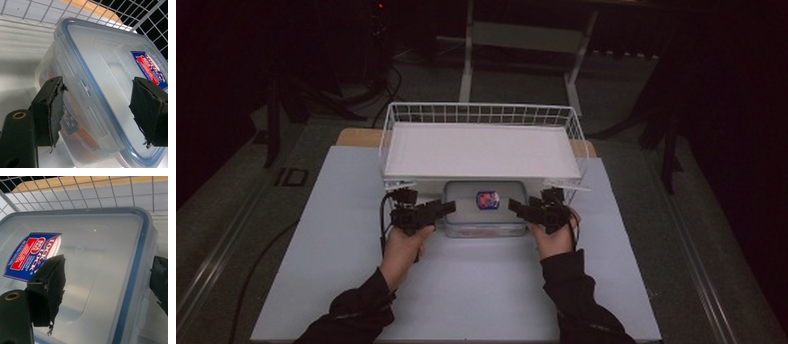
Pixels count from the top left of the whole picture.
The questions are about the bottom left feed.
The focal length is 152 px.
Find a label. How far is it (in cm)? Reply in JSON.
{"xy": [33, 256], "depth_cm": 15.1}
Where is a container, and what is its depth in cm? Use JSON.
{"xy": [85, 263], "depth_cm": 11.8}
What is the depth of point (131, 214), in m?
0.134
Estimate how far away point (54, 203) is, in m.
0.328
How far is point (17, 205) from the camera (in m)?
0.373
